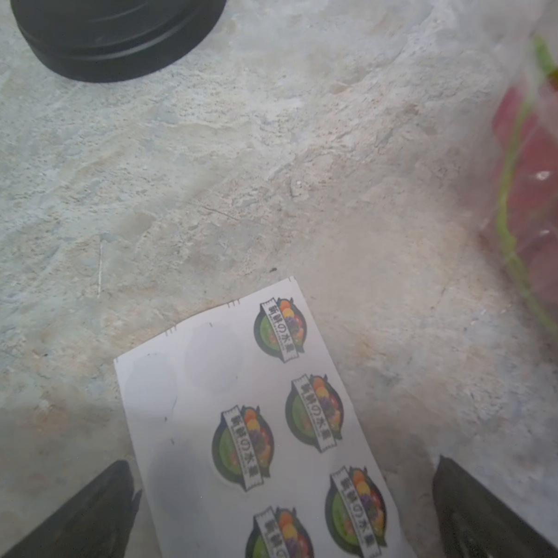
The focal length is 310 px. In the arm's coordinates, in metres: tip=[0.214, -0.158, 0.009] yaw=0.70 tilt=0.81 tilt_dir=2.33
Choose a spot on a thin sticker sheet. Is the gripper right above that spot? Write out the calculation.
Thin sticker sheet: pixel (236, 387)
Going straight down, the gripper lands at: (285, 466)
Gap right in the picture ≈ -0.016 m
Gap up in the picture ≈ 0.023 m
Picture right, in the arm's axes = (cos(yaw), sin(yaw)) = (cos(0.70), sin(0.70)) = (0.765, 0.644)
Picture up, in the arm's axes = (-sin(yaw), cos(yaw)) = (-0.644, 0.765)
Move = gap right × picture right + gap up × picture up = -0.016 × (0.765, 0.644) + 0.023 × (-0.644, 0.765) = (-0.027, 0.007) m
Goal = tip + move = (0.214, -0.158) + (-0.027, 0.007) = (0.187, -0.151) m
Distance to move = √((-0.027)² + 0.007²) = 0.028 m
Lined up (within 0.02 m)? 0.028 ≥ 0.02, so no
